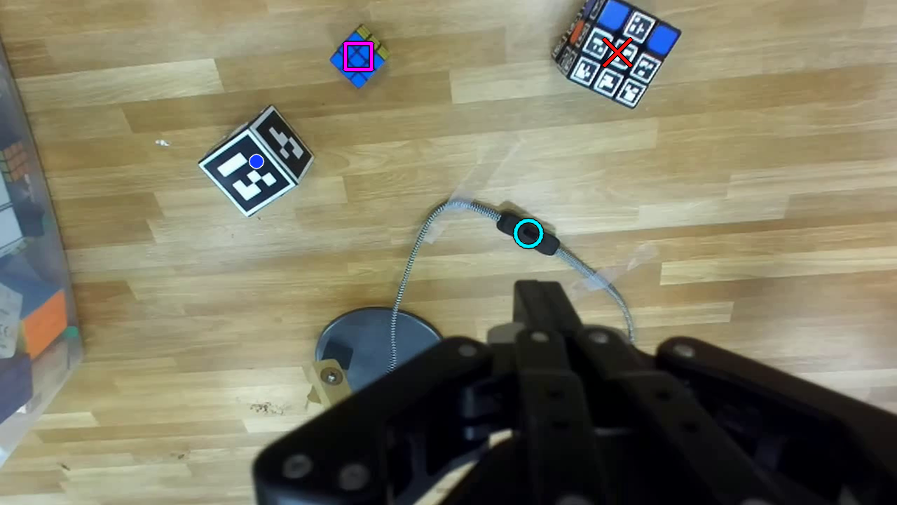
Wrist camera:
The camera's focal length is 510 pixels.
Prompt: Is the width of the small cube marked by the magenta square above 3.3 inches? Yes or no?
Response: no

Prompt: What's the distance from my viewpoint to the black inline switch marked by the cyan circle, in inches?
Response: 18.3 inches from the camera.

